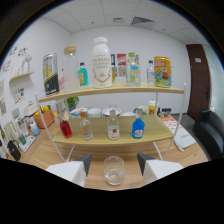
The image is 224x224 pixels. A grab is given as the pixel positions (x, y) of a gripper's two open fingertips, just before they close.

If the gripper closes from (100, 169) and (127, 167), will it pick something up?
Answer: Yes

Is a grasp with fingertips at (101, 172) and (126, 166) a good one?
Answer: Yes

